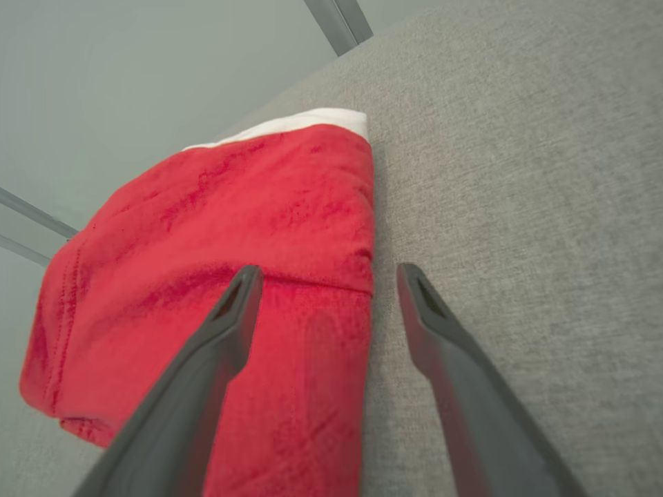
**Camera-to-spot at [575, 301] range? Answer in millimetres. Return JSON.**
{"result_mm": 108}

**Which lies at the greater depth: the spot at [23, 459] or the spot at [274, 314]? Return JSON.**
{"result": "spot at [23, 459]"}

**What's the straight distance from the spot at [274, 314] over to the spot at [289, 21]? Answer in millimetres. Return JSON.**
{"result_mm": 595}

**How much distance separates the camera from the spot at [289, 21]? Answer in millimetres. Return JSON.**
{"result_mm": 561}

